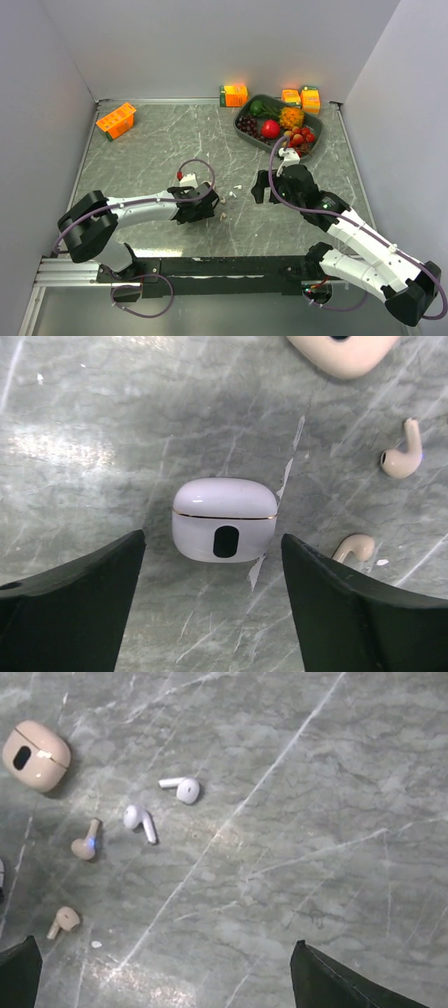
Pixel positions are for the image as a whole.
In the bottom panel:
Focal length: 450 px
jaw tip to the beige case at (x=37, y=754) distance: 9.4 in
